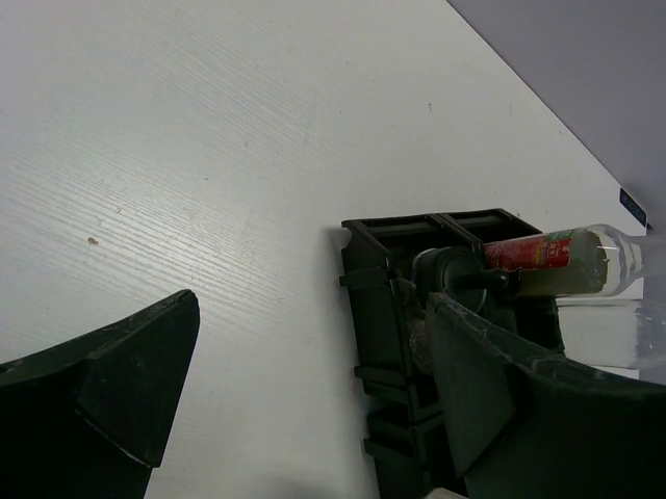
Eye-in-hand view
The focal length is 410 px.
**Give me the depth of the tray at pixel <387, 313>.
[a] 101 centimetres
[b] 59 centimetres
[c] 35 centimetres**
[c]

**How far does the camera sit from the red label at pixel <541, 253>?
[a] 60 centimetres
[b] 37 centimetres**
[b]

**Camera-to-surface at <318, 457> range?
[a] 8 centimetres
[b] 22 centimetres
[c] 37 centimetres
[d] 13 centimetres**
[c]

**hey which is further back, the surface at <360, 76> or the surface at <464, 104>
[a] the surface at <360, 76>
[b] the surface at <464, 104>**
[b]

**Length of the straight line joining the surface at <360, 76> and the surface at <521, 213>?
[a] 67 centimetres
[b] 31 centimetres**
[b]

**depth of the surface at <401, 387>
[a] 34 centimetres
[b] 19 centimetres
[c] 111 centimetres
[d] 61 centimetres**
[a]

